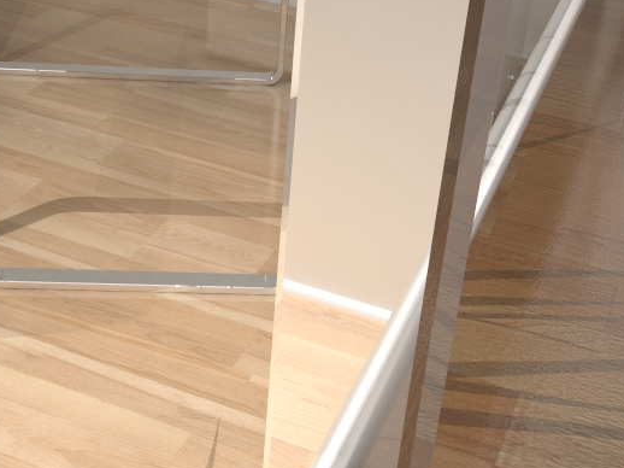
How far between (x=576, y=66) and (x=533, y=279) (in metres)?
0.24

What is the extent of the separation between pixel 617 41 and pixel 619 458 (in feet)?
1.30

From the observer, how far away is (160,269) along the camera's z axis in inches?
47.8

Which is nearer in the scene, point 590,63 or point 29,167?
point 590,63

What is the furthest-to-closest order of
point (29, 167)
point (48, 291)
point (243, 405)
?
point (29, 167) > point (48, 291) > point (243, 405)

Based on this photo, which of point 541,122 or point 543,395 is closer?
point 543,395

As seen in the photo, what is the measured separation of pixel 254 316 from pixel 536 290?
710 mm

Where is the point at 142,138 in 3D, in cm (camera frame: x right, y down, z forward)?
(-23, -13, 146)

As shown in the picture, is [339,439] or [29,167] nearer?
[339,439]

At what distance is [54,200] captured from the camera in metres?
1.31

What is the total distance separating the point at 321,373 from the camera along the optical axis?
20cm

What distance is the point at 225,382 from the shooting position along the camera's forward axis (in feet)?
3.50

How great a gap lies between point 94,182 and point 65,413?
411mm

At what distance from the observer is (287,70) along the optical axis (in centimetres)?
167

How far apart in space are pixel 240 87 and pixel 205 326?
0.57 m

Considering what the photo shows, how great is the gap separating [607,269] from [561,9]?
13 centimetres

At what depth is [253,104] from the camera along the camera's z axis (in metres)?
1.57

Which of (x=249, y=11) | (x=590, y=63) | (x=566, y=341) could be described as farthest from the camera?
(x=249, y=11)

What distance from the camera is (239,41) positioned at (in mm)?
1750

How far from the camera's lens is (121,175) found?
1372 mm

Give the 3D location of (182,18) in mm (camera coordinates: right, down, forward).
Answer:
(-226, -375, 1813)

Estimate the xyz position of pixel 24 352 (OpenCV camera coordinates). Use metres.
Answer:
(-0.29, 0.12, 1.08)

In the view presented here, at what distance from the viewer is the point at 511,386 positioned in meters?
0.41
